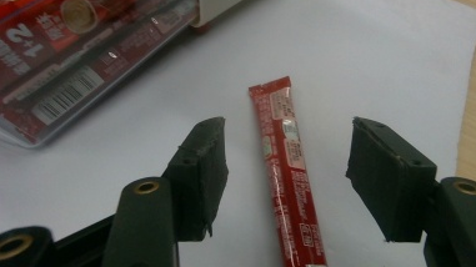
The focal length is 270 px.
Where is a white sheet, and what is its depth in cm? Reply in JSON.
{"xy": [387, 44], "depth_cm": 23.2}
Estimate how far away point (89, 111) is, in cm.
15.2
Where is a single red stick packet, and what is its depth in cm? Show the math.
Location: (286, 175)
Endpoints: (269, 179), (306, 172)
Size in pixels = sqrt((306 - 269)**2 + (179 - 172)**2) = 38 px
Real size ~ 1.9 cm
Distance = focal length * real size / size in pixels = 270 * 1.9 / 38 = 13.5 cm
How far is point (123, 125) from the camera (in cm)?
15.0
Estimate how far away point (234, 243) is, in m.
0.12
